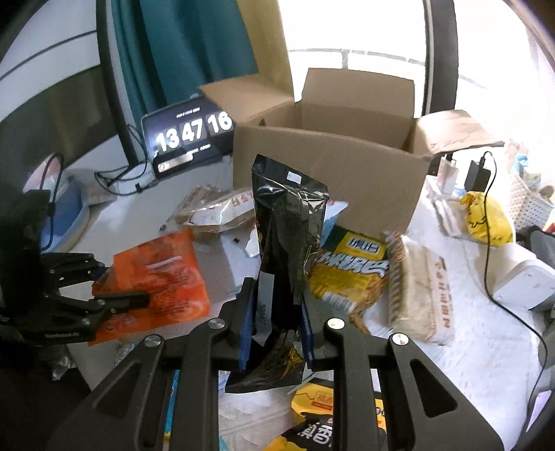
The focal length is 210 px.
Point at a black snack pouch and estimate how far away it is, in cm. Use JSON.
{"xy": [290, 201], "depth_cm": 9.7}
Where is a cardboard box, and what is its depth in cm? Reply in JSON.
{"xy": [322, 136], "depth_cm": 23.2}
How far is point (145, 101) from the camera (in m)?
0.466
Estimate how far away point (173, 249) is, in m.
0.183
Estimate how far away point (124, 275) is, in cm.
15.9
